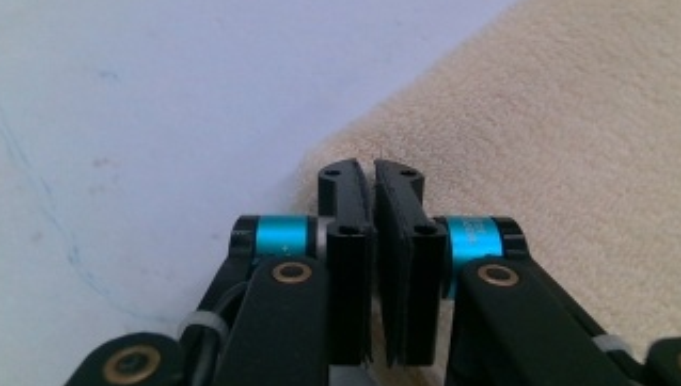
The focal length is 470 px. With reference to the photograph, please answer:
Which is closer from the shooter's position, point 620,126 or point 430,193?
point 430,193

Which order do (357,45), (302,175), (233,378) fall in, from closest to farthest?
(233,378) → (302,175) → (357,45)

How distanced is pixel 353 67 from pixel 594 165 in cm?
7.5

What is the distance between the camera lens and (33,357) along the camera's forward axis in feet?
0.352

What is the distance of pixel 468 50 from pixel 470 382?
0.105 metres

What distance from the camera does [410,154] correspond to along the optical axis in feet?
0.374

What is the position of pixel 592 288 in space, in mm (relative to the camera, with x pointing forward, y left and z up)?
(112, -59, -23)

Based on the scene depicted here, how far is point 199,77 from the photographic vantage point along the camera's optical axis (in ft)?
0.484

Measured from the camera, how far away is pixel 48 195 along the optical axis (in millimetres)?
128

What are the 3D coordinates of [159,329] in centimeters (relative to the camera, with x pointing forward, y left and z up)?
(11.0, 4.3, -3.3)

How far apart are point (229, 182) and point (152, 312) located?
3.9 cm

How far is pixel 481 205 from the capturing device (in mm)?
103

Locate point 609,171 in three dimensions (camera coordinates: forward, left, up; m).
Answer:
(0.127, -0.072, 0.006)

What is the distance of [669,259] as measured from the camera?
4.55 inches

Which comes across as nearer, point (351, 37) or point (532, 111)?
point (532, 111)

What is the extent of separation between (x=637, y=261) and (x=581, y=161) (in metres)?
0.029

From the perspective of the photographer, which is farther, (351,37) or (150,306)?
(351,37)

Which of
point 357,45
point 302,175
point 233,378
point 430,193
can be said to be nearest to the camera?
point 233,378

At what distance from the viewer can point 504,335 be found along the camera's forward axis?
60mm

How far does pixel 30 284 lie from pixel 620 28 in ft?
0.604

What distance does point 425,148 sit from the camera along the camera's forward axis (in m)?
0.115

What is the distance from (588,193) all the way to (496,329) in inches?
3.10

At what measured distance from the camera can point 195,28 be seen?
15.8 cm
